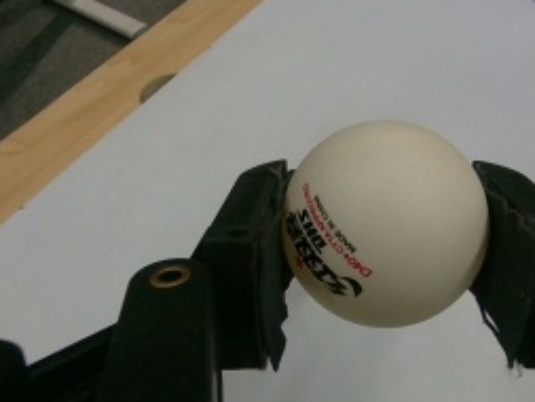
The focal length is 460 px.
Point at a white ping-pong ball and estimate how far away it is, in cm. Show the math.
Position in the image: (383, 202)
Edge pixels: (284, 224), (487, 224)
Apparent size = 487 - 284 = 203 px
True size ≈ 3.9 cm
Distance = focal length * true size / apparent size = 460 * 3.9 / 203 = 8.8 cm
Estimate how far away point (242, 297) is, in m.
0.075
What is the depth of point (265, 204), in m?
0.087
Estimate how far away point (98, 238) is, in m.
0.296
